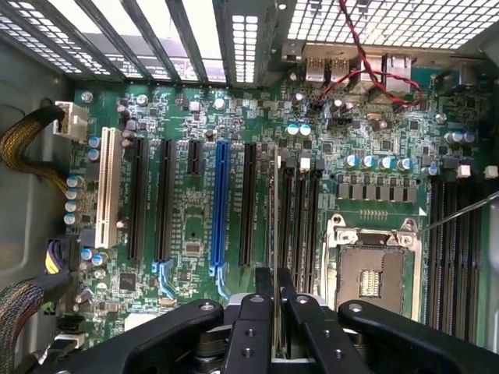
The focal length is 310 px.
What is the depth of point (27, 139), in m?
0.165
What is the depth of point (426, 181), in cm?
23.5
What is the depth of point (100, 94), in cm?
23.2
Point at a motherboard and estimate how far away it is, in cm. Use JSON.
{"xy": [172, 213], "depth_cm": 23.2}
